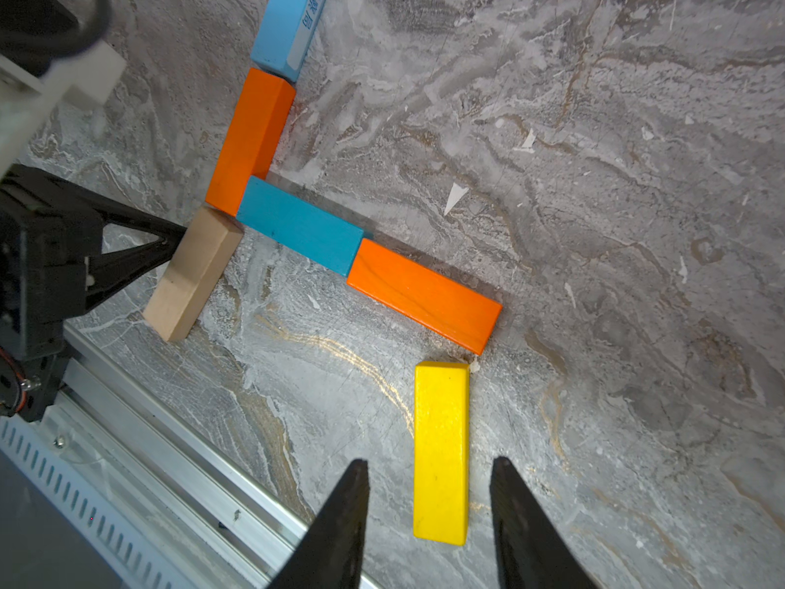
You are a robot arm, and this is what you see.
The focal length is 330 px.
How far is the orange block near x=459, y=313 from me, looking through this camera? -> Around 18.2 centimeters.
How wide do my fingers need to spread to hold the orange block near x=459, y=313? -> About 2.8 centimeters across.
What's the biggest dimension of the orange block near x=459, y=313? -> around 8.9 centimeters
How far is the yellow block near x=440, y=477 from where the picture was taken? -> Around 18.3 centimeters.
how far is it the orange block near x=459, y=313 to the yellow block near x=440, y=477 -> About 8.6 centimeters apart.
The yellow block near x=440, y=477 — how wide is it in reality? -> Maybe 3.0 centimeters.
